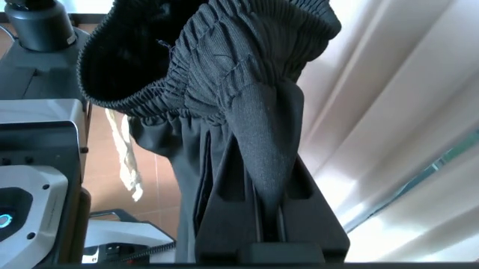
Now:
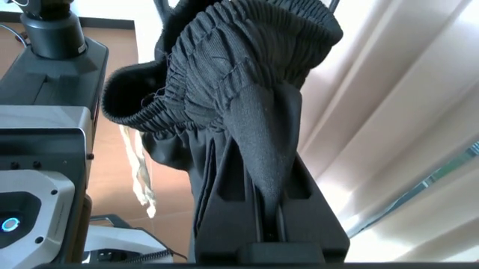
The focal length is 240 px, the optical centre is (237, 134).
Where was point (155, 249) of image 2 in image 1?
[162, 241]
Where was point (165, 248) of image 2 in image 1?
[172, 240]
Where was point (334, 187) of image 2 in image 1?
[338, 176]
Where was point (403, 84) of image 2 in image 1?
[410, 64]
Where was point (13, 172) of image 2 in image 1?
[4, 168]
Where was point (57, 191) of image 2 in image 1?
[49, 186]
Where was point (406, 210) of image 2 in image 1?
[415, 195]
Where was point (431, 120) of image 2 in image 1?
[440, 101]
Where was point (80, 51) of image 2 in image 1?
[69, 42]
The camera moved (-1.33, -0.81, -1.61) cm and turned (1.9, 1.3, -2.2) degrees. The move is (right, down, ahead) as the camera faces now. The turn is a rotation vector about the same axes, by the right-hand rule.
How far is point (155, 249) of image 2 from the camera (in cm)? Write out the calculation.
Match in image 1: (162, 241)
Lens distortion: small
Without the rotation = (162, 241) rotated by (-1.9, -1.3, 2.2) degrees = (150, 248)
Disparity in x = 150 - 155 = -5 px, too small to triangulate
Depth by eye ~ 84.3 cm
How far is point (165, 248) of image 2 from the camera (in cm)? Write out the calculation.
Match in image 1: (172, 240)
Lens distortion: small
Without the rotation = (172, 240) rotated by (-1.9, -1.3, 2.2) degrees = (161, 248)
Disparity in x = 161 - 165 = -4 px, too small to triangulate
Depth by eye ~ 85.1 cm
